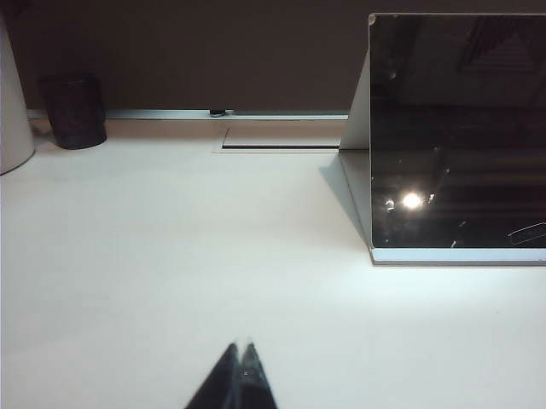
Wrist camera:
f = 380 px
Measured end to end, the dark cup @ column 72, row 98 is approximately 10.4 centimetres.
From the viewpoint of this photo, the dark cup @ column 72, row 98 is 53.8 centimetres away.
